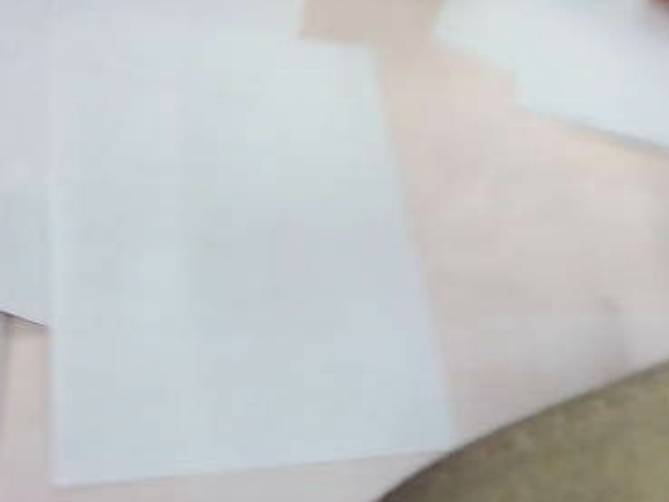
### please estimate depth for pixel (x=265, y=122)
546 mm

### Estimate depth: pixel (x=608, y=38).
671 mm

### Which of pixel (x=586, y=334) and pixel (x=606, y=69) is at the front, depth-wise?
pixel (x=586, y=334)

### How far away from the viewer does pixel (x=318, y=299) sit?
489 mm

